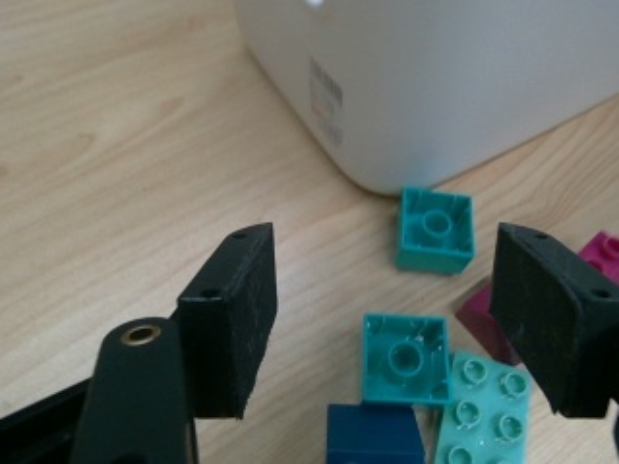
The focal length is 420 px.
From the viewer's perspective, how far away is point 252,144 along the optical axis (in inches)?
9.03

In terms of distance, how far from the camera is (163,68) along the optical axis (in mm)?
258

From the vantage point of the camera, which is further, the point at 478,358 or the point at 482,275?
the point at 482,275

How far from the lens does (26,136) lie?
230 mm

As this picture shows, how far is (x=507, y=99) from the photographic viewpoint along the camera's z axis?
0.165 meters

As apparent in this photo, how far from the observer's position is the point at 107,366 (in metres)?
0.064

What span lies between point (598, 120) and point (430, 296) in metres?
0.166

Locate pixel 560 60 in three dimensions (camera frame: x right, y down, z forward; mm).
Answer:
(102, -70, 161)

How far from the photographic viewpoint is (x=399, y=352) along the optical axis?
156 mm

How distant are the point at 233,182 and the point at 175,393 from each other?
0.167 meters

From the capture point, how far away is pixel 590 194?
0.705 feet

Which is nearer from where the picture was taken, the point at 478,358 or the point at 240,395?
the point at 240,395

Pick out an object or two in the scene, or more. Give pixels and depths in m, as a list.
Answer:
- teal brick (403, 356): 0.156 m

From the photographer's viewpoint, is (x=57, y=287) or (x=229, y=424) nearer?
(x=229, y=424)

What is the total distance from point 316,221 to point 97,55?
0.576ft

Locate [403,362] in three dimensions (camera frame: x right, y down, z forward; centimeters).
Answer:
(3.5, 4.9, 15.5)

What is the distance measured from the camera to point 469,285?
0.620ft

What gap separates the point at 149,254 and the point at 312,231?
0.075 metres
